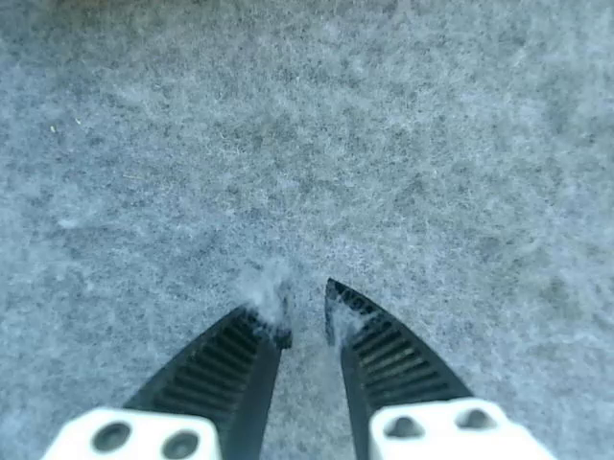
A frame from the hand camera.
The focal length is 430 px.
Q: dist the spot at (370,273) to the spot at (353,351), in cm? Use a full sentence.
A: The distance of the spot at (370,273) from the spot at (353,351) is about 3.3 centimeters.
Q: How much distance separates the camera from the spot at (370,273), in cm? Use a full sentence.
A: In camera coordinates, the spot at (370,273) has a depth of 13.2 centimeters.
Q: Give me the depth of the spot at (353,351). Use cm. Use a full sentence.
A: The spot at (353,351) has a depth from the camera of 10.5 centimeters.
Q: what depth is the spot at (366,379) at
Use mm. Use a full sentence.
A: The distance between the lens and the spot at (366,379) is 96 millimeters.
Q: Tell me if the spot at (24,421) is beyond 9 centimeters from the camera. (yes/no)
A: Yes.
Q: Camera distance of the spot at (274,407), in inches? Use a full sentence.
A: The distance from the camera to the spot at (274,407) is 5.1 inches.
